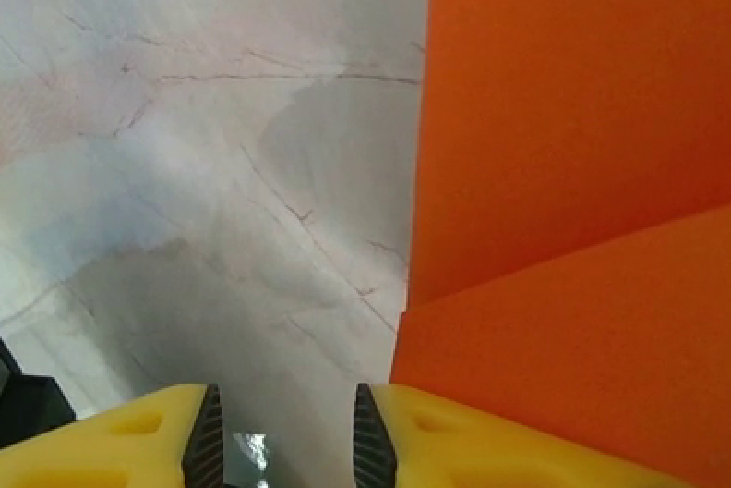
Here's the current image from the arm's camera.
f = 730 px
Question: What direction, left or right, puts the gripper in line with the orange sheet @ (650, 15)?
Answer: Easy: right.

